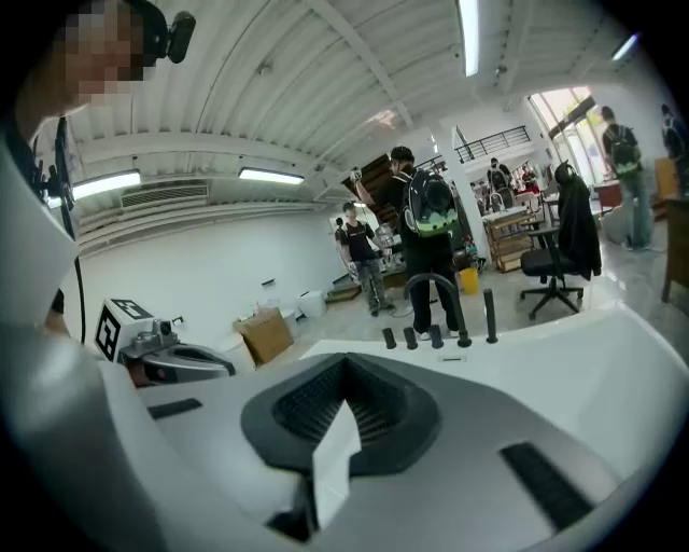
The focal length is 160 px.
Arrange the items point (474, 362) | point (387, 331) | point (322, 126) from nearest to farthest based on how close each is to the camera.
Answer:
point (474, 362), point (387, 331), point (322, 126)

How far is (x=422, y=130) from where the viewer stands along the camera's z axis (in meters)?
1.640

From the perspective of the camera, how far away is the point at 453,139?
464.1cm

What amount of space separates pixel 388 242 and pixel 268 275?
2.178m

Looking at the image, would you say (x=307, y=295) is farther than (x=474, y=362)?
Yes

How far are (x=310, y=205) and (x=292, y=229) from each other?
60.1cm

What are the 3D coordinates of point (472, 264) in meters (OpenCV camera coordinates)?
(1.526, -0.101, 1.664)

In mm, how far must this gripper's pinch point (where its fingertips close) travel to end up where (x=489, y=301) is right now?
423

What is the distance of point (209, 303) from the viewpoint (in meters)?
1.803

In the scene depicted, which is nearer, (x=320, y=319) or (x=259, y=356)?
(x=259, y=356)

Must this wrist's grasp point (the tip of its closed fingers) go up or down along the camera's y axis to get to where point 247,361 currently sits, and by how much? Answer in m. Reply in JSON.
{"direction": "down", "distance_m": 0.880}

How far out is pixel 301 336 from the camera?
2051 millimetres

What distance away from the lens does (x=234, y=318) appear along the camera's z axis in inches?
79.43

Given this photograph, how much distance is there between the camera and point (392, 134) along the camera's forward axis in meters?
1.840

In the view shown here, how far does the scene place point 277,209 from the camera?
8.748 feet

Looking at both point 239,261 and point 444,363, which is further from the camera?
point 239,261

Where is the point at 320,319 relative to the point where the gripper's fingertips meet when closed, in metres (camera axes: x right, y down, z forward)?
(-0.373, 0.667, 2.342)

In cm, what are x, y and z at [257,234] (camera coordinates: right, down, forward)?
(-148.3, -65.8, 254.7)

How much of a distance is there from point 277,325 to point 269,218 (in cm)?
196.6

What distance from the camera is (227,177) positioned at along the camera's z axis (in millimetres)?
1463

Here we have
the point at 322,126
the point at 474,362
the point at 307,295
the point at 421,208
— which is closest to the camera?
the point at 474,362

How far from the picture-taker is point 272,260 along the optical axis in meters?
2.688

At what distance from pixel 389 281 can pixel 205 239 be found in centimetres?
284.0

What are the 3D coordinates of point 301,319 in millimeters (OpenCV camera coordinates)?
(-774, 841, 2827)

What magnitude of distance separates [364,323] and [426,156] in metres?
6.716

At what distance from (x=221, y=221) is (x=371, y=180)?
104.76 inches

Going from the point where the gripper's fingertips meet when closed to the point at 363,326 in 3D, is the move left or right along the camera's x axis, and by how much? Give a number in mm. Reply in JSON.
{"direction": "right", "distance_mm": 207}
